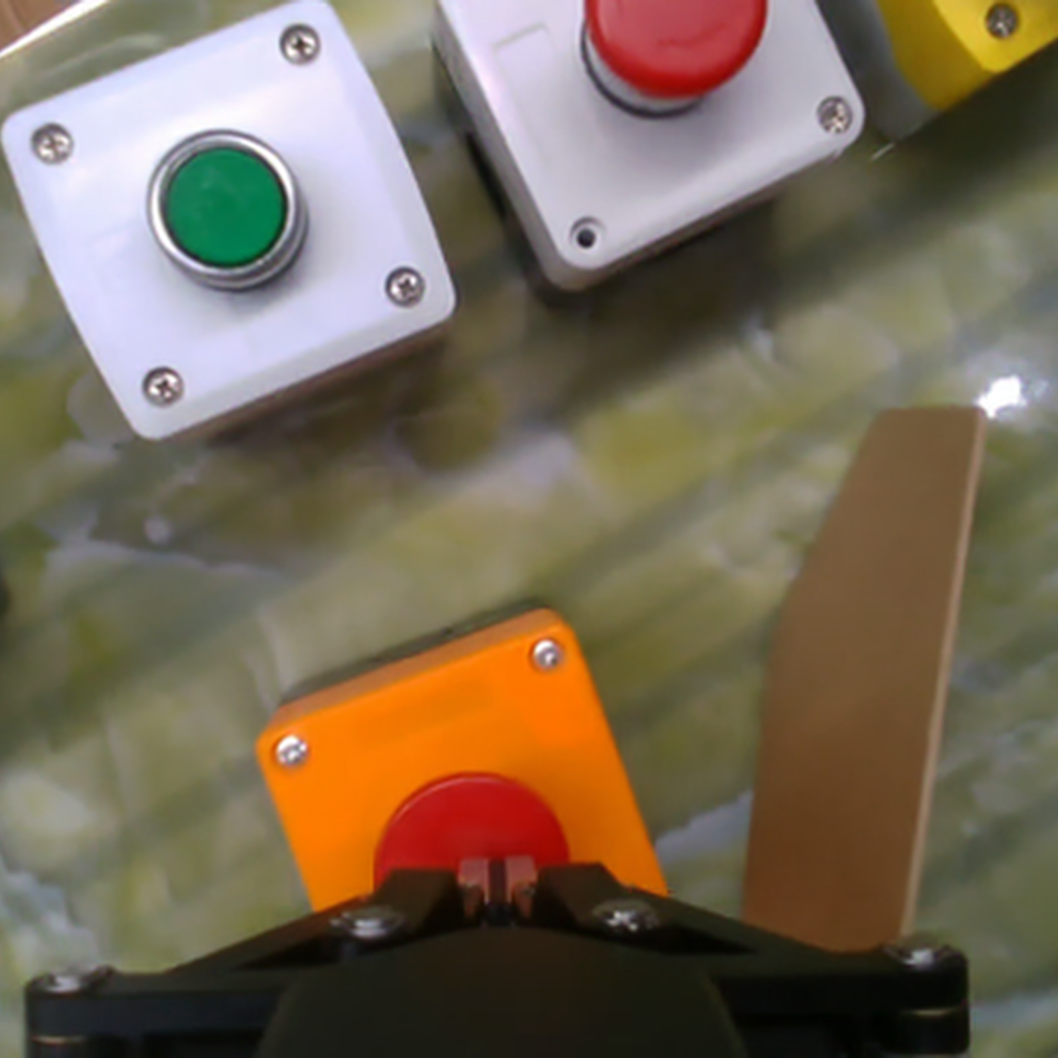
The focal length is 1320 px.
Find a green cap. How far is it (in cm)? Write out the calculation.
Pixel: (224, 201)
Edge pixels: (182, 164), (269, 251)
Size in pixels = √((269 − 182)² + (251 − 164)²) = 123 px
Physical size ≈ 2.3 cm
Distance = focal length × physical size / size in pixels = 1320 × 2.3 / 123 = 24.7 cm
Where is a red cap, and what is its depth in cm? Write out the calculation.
Pixel: (471, 818)
Edge pixels: (385, 833), (554, 816)
Size in pixels = √((554 − 385)² + (833 − 816)²) = 170 px
Physical size ≈ 3.4 cm
Distance = focal length × physical size / size in pixels = 1320 × 3.4 / 170 = 26.4 cm
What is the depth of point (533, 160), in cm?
27.4
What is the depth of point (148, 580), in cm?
33.9
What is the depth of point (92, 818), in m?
0.34
